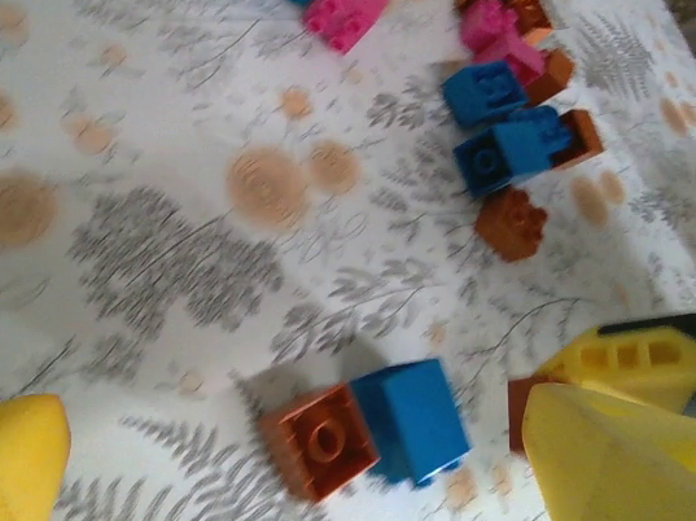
1. Measure how far the orange-brown brick at x=320, y=442 is from the gripper's fingertips.
10.3 centimetres
2. What's the hand-relative offset to the blue lego at x=484, y=92?
Right by 11.7 centimetres, then up by 1.4 centimetres, then forward by 24.0 centimetres
3. I'd like the distance from the camera to the blue brick at x=406, y=401.
19.3 centimetres
4. Lateral offset, tool tip to the blue brick at x=406, y=401?
Right by 4.4 centimetres
